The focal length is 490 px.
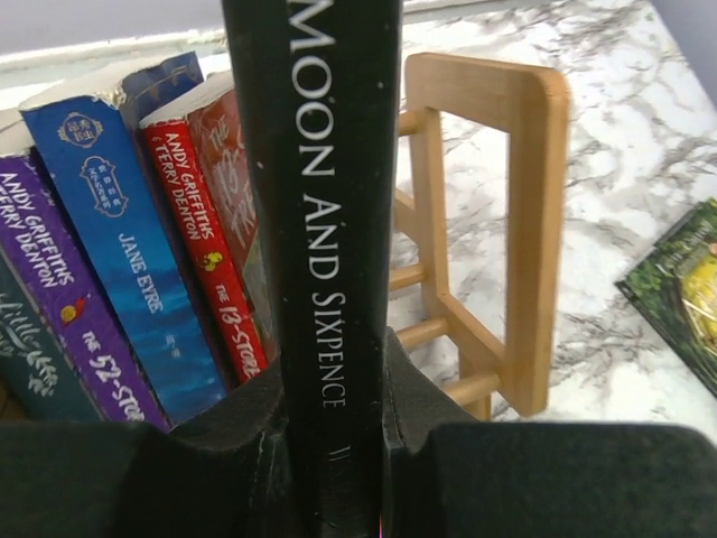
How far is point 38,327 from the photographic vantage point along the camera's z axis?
17.0cm

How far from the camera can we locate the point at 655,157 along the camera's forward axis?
1.669 ft

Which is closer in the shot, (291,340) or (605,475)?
(605,475)

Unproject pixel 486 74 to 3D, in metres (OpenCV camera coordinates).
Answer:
(0.062, -0.094, 0.232)

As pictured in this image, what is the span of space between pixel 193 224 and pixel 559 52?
511mm

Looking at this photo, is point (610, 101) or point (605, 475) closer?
point (605, 475)

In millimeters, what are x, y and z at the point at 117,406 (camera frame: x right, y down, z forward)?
(-94, 54, 190)

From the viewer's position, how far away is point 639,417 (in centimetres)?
41.4

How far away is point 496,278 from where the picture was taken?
43.7 cm

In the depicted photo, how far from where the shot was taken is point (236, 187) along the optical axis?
200 millimetres

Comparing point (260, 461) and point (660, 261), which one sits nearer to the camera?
point (260, 461)

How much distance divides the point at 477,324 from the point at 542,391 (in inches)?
2.92

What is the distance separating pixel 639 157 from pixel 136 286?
521 millimetres

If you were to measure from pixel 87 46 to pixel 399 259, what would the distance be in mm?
351

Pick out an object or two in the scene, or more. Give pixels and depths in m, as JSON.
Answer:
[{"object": "red book", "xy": [211, 247], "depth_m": 0.184}, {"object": "shelf", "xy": [536, 224], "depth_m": 0.228}, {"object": "black book", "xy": [323, 168], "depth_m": 0.049}]

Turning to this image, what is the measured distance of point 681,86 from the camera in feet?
1.797

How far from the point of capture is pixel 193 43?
1.557 ft

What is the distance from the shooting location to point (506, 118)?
22.6 cm
